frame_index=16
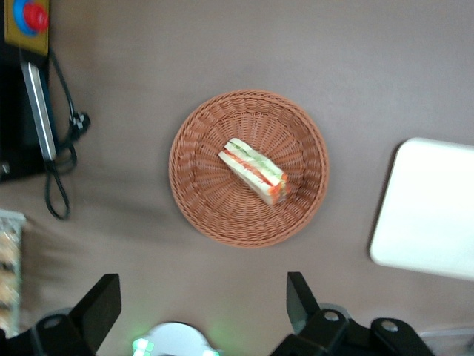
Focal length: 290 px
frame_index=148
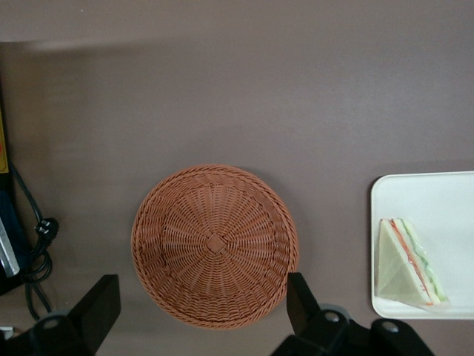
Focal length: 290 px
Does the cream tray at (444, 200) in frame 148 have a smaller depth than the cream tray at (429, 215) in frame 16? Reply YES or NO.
YES
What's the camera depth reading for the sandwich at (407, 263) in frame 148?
19.5 in
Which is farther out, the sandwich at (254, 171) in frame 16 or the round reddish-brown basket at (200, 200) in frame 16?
The round reddish-brown basket
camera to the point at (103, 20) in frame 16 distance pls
21.1 in
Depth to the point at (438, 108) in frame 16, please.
21.6 in
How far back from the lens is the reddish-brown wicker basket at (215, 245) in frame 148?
21.3 in
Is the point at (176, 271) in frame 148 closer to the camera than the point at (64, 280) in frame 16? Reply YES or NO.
YES
